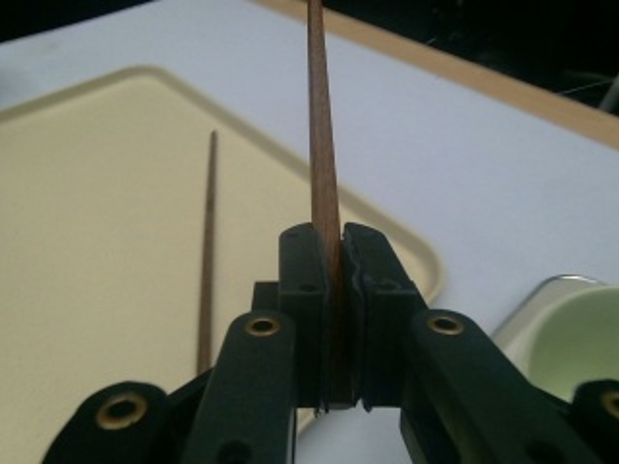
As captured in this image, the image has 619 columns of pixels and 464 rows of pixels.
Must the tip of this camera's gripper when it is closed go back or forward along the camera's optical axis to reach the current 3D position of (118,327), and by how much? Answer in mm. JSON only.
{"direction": "forward", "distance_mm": 120}

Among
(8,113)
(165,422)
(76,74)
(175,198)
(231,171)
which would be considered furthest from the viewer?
(76,74)

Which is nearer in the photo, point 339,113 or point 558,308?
point 558,308

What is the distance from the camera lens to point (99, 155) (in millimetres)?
337

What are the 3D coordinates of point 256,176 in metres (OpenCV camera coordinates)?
(-0.042, -0.043, 0.324)

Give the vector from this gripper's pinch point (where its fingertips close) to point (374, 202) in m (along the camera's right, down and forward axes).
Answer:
(0.044, -0.031, 0.203)

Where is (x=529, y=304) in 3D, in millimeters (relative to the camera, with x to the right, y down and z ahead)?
(132, 44, 258)

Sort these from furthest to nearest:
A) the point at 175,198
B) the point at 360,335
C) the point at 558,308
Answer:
the point at 175,198
the point at 558,308
the point at 360,335

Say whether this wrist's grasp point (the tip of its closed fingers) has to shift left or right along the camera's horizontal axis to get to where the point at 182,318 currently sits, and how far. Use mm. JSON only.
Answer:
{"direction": "left", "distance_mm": 77}

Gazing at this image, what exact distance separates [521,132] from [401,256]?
20.2 cm

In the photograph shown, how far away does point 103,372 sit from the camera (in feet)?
0.705

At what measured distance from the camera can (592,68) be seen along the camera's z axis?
1.664 metres

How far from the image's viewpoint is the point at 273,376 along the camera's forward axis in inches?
2.36

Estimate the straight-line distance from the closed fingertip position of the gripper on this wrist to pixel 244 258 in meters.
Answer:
0.165

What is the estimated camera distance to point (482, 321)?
25.0 cm

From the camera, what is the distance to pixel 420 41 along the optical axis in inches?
66.38

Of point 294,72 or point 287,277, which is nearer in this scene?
point 287,277

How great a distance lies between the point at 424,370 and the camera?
66 millimetres

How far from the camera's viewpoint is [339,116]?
390 mm

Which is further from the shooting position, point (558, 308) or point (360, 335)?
point (558, 308)

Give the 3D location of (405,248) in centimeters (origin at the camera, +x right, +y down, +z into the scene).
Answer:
(6.3, 1.1, 27.9)

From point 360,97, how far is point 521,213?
0.189m

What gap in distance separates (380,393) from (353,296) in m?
0.019

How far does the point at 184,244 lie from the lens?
0.905ft

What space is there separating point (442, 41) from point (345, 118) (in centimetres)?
157.4

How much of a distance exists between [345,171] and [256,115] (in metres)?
0.109

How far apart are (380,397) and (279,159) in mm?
272
